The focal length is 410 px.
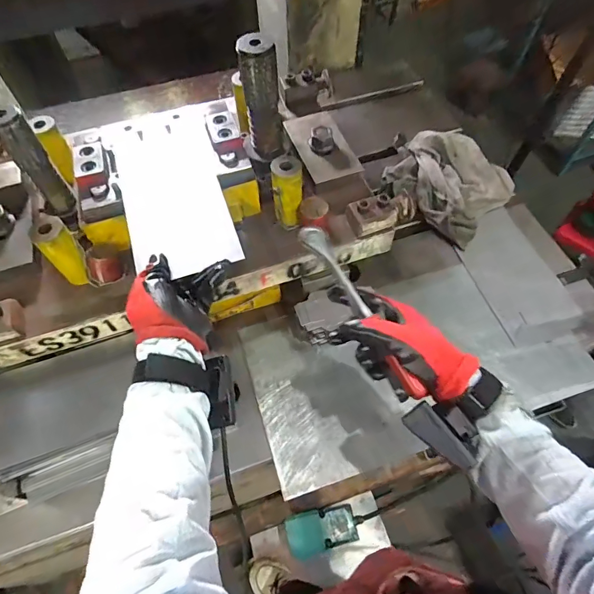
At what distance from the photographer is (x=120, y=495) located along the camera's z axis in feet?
1.03

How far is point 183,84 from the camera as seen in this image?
1354 millimetres

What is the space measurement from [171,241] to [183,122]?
8.48 inches

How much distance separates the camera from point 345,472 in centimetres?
55.9

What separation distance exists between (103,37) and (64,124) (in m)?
0.86

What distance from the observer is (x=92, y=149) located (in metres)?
0.56

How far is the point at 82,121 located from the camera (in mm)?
1305

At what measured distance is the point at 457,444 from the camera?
1.242 feet

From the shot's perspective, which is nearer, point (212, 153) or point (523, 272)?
point (212, 153)

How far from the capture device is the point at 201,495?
0.34 meters

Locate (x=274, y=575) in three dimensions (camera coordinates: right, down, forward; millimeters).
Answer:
(-62, 777, 1156)

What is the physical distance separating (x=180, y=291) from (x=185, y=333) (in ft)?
0.26

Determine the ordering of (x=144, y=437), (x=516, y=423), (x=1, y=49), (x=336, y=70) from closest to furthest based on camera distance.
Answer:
(x=144, y=437), (x=516, y=423), (x=336, y=70), (x=1, y=49)

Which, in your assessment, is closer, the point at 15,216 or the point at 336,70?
the point at 15,216

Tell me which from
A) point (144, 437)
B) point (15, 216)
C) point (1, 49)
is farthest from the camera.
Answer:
point (1, 49)

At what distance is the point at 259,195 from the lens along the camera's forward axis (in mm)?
602

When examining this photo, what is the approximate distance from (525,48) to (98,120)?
2296 millimetres

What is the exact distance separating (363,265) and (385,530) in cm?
93.2

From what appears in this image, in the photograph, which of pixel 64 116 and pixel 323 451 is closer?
pixel 323 451

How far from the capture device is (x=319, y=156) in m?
0.64

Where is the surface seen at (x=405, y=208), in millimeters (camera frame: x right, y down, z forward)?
(157, -127, 597)

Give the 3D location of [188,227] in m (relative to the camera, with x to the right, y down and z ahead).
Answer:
(-0.132, -0.085, 0.504)

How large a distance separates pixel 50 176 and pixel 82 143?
0.07 metres
